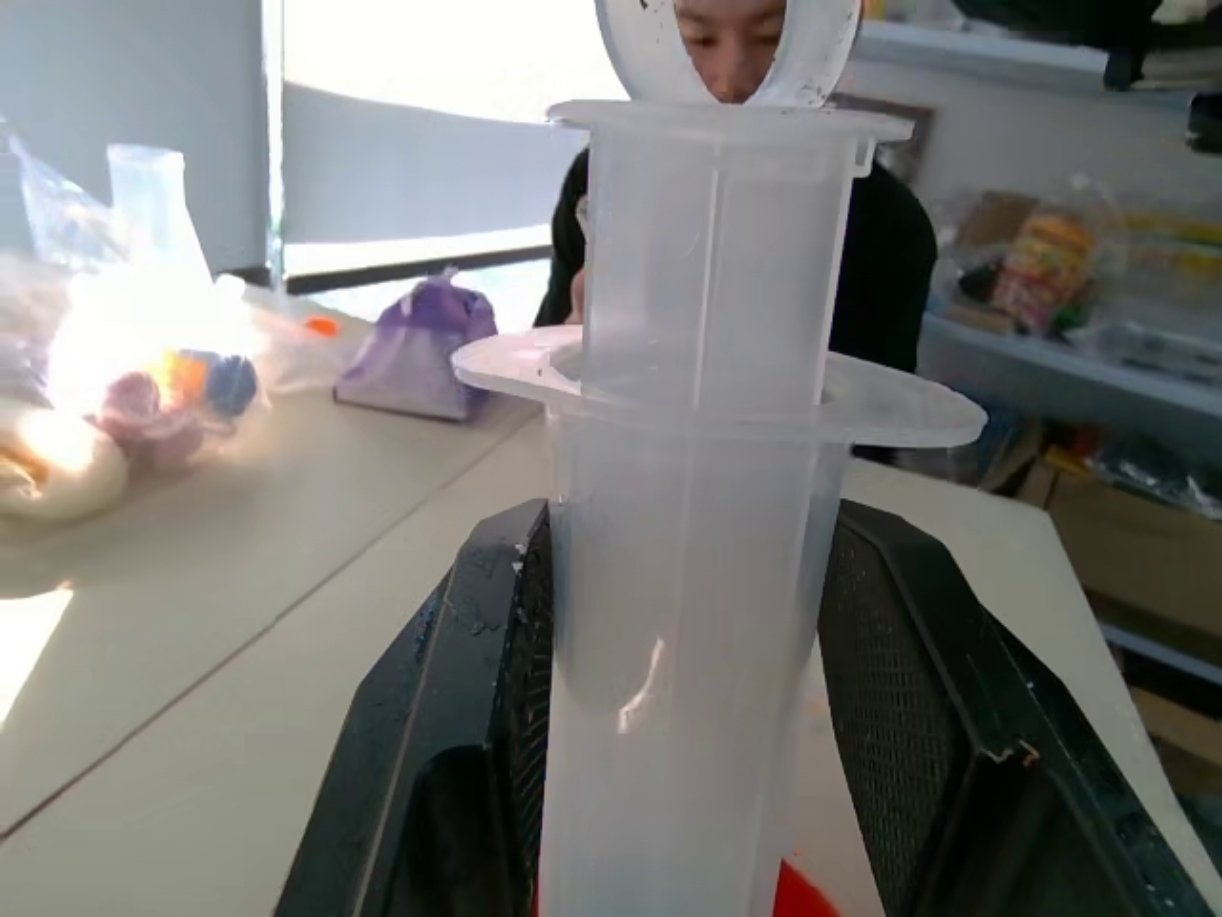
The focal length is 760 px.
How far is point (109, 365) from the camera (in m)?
0.368
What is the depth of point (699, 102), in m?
0.077
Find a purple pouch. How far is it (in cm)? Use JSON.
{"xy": [401, 373], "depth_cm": 52.6}
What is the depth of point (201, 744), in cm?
26.8
